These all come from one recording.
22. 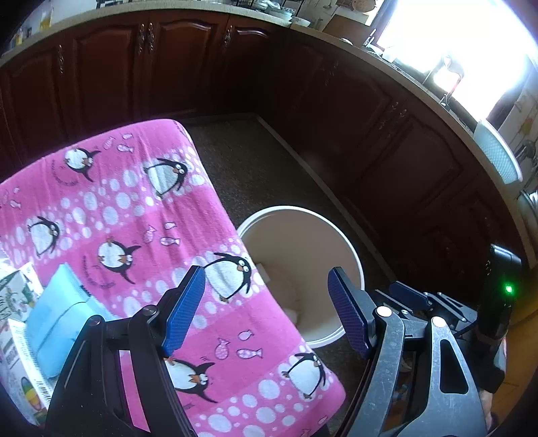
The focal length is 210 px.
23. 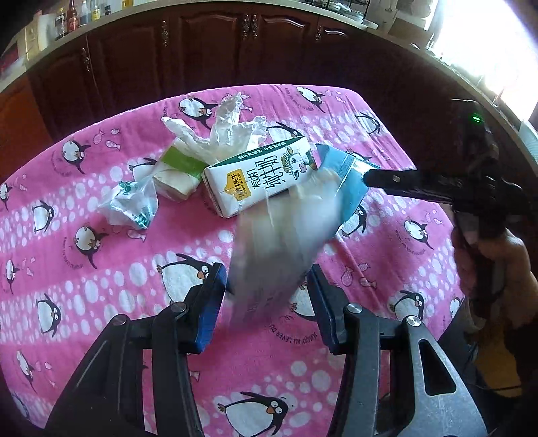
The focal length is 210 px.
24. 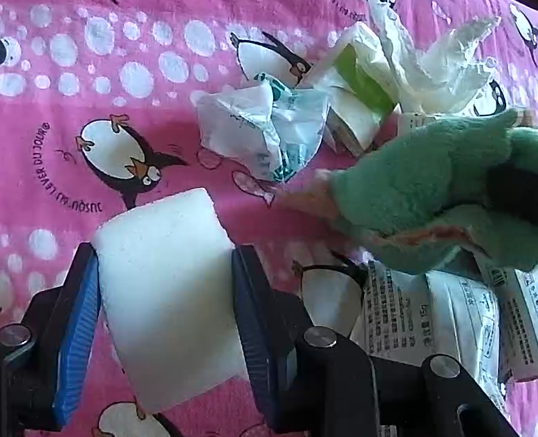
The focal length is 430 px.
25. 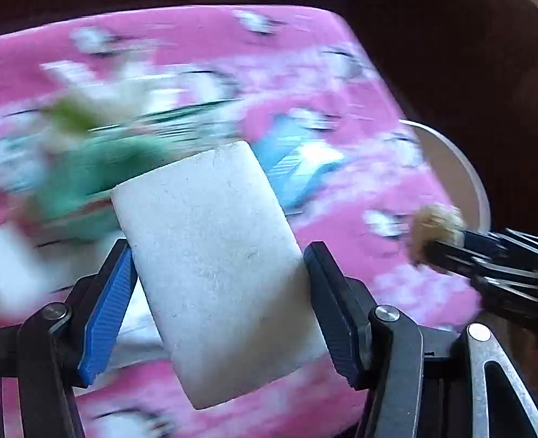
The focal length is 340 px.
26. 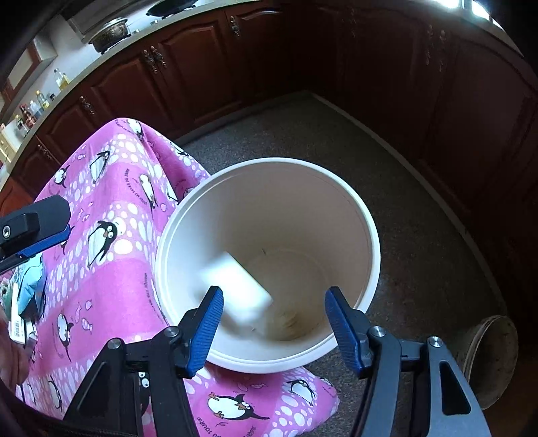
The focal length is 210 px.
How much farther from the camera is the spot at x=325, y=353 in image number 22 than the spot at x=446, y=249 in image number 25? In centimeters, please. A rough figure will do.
48 centimetres.
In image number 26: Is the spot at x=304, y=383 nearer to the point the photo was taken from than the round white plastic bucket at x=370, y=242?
No.
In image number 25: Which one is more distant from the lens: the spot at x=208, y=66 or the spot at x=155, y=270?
The spot at x=208, y=66.
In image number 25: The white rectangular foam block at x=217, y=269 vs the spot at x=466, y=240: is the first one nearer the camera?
Yes.
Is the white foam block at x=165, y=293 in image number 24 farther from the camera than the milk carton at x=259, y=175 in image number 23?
No.
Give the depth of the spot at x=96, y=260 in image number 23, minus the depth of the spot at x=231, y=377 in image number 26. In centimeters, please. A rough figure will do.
-3 centimetres.
